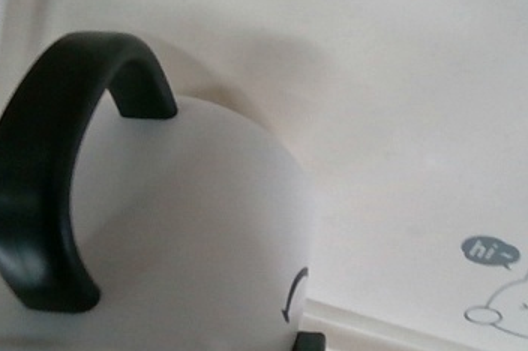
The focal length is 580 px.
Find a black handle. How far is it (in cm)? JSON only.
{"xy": [33, 149], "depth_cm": 9.2}
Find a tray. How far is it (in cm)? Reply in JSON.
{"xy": [522, 63], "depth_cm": 19.4}
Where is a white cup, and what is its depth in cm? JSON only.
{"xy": [186, 227], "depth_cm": 12.9}
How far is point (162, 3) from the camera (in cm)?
18.0
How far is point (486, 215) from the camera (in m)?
0.237
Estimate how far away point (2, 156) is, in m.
0.093
